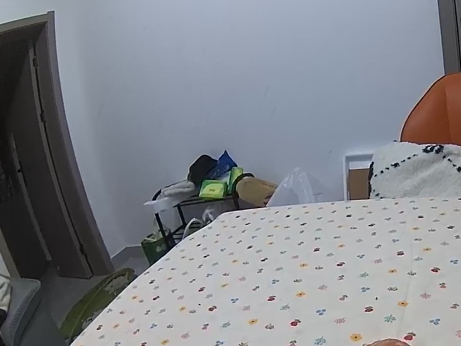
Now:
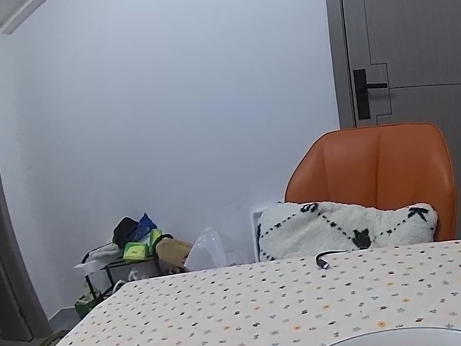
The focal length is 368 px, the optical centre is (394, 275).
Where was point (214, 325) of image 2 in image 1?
[373, 267]
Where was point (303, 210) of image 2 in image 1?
[426, 151]
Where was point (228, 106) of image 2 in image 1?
[322, 45]
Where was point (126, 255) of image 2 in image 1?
[203, 193]
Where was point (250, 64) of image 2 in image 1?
[348, 3]
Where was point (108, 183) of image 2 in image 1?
[185, 120]
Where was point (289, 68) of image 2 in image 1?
[390, 10]
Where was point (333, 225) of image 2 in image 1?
[460, 170]
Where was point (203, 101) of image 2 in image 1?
[295, 39]
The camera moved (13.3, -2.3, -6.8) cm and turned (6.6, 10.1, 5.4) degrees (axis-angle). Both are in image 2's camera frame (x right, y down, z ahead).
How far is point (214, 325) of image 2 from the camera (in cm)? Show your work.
In image 1: (373, 267)
Lens distortion: too large to triangulate
Depth ≈ 38.6 cm
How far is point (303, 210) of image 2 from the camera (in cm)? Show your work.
In image 1: (426, 151)
Lens distortion: too large to triangulate
Depth ≈ 88.3 cm
